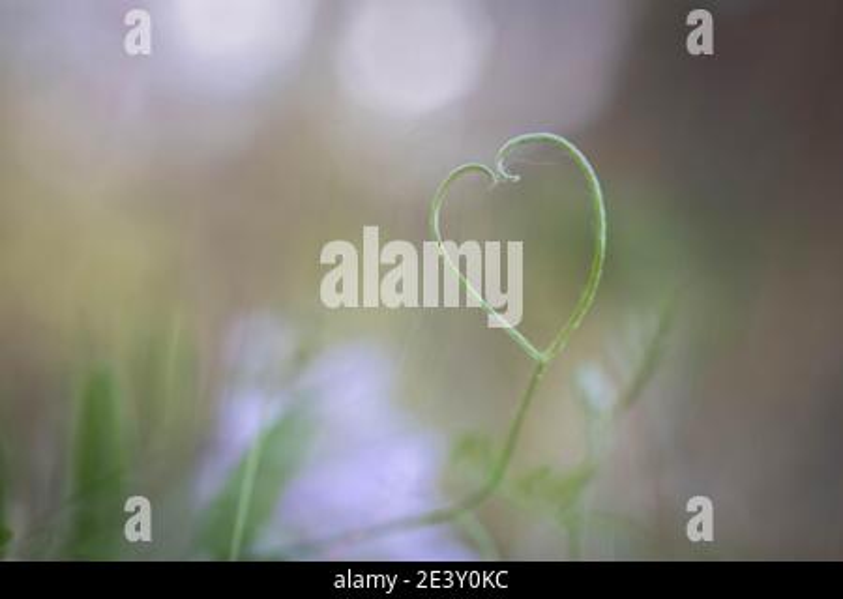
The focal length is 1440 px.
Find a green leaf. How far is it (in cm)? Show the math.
Pixel: (96, 470)
Opposite edges: (92, 558), (102, 365)
Size in pixels = √((102 − 92)² + (558 − 365)²) = 193 px
True size ≈ 2.4 cm
Distance from the camera = focal length × true size / size in pixels = 1440 × 2.4 / 193 = 17.9 cm
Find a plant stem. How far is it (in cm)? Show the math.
Pixel: (246, 496)
Opposite edges: (233, 560), (259, 431)
Size in pixels = √((259 − 233)² + (560 − 431)²) = 132 px
True size ≈ 1.6 cm
Distance from the camera = focal length × true size / size in pixels = 1440 × 1.6 / 132 = 17.5 cm
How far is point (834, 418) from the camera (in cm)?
22.0
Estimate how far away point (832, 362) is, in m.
0.22
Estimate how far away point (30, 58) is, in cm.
21.7
